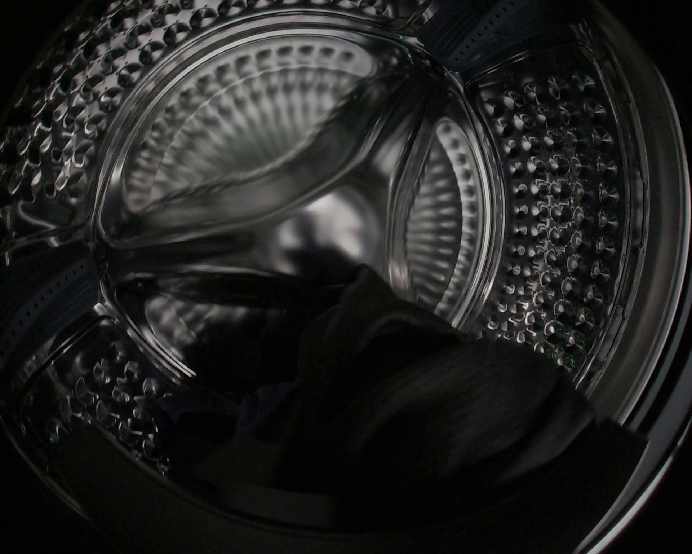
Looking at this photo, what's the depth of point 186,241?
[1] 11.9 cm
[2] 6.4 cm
[1] 11.9 cm
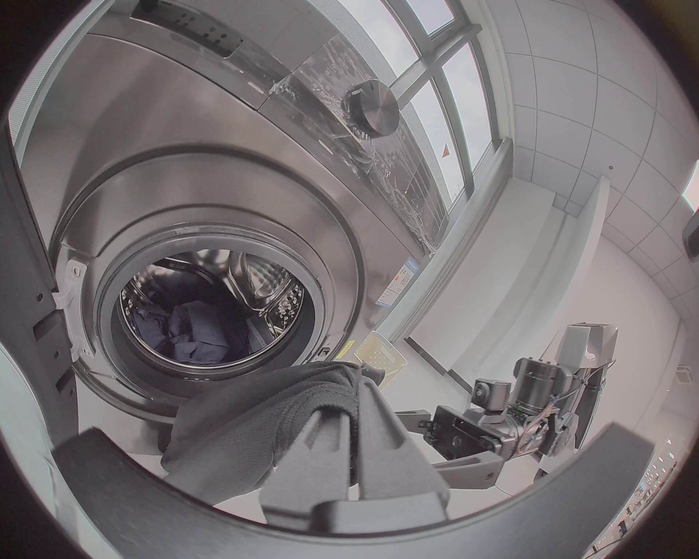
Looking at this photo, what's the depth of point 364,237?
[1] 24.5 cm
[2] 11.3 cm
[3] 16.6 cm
[1] 24.5 cm
